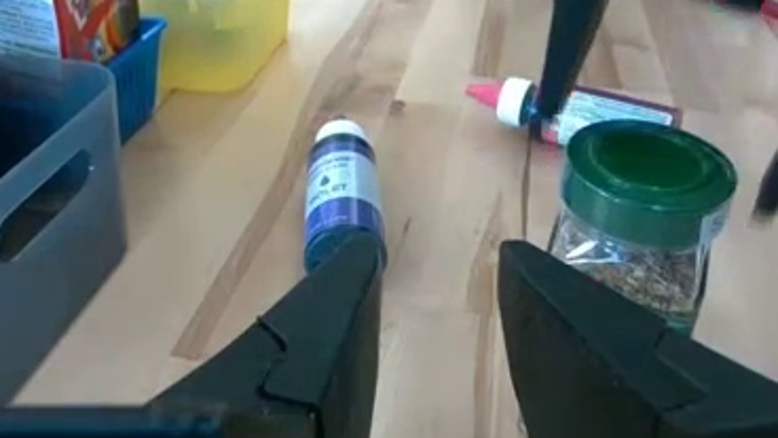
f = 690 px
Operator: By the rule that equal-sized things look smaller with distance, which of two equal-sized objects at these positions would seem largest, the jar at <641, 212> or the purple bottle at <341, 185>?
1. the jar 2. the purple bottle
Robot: 1
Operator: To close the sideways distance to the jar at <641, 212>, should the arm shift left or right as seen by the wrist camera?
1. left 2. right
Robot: 2
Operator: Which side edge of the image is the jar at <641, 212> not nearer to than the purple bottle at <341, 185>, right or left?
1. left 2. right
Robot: 1
